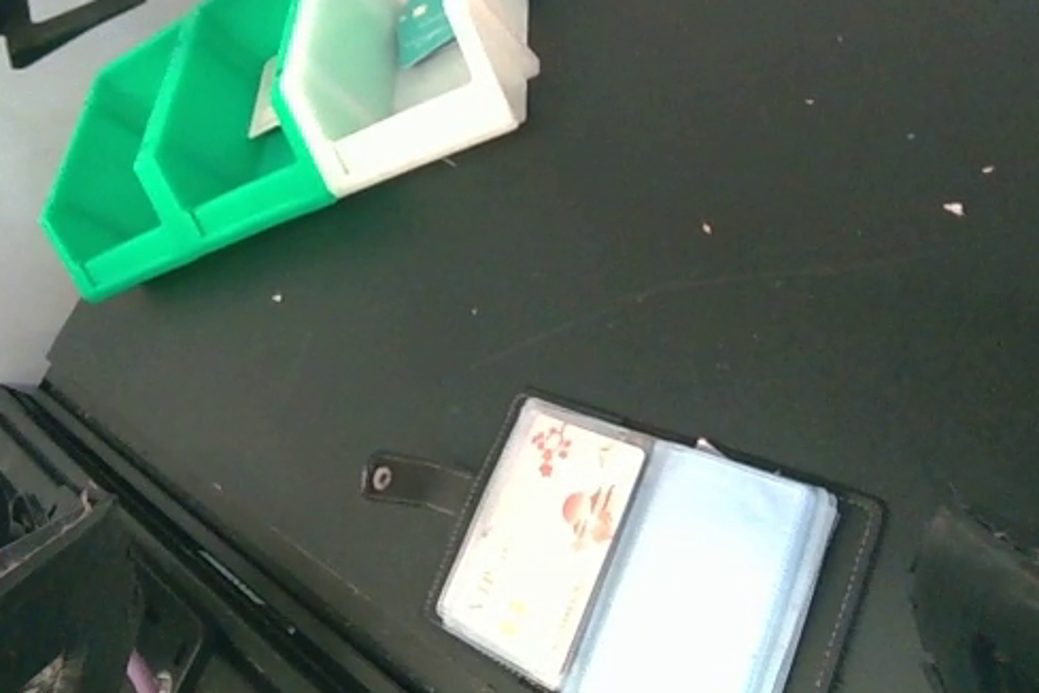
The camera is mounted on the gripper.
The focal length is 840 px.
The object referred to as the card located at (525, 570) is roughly 9 centimetres long.
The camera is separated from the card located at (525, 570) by 31 centimetres.
